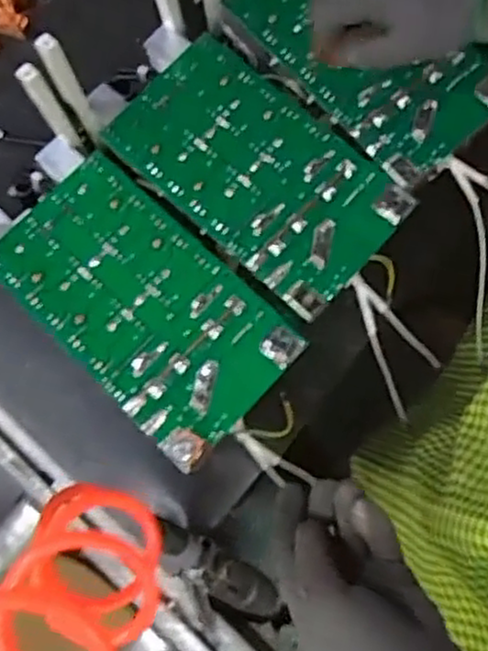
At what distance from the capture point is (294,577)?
453mm

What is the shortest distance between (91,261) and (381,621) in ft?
1.021

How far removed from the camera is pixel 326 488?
474mm

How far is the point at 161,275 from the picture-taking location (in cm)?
52.8

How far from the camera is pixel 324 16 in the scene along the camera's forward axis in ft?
1.510

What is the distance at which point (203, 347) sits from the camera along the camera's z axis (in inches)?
20.36

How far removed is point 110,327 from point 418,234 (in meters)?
0.868

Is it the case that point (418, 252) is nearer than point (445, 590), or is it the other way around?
point (445, 590)

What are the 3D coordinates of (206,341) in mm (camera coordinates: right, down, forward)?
(-27, 10, 518)

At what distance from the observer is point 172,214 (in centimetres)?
53.9

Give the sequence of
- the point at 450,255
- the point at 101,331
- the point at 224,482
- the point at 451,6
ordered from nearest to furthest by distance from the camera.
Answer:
the point at 451,6 < the point at 101,331 < the point at 224,482 < the point at 450,255

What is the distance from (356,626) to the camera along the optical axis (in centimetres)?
42.8

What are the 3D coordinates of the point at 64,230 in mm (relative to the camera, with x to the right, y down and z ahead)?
(-137, -73, 538)

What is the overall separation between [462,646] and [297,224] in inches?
13.15

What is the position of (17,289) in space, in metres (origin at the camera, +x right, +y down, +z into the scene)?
(-0.169, -0.028, 0.533)

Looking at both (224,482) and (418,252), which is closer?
(224,482)

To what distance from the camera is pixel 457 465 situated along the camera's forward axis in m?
0.533

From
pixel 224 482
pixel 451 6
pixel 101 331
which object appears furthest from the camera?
pixel 224 482

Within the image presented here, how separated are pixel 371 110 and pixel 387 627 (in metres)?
0.362

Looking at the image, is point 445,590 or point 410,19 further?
point 445,590

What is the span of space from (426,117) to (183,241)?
21.3cm

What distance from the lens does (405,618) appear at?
0.432 m

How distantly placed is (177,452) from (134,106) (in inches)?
10.67
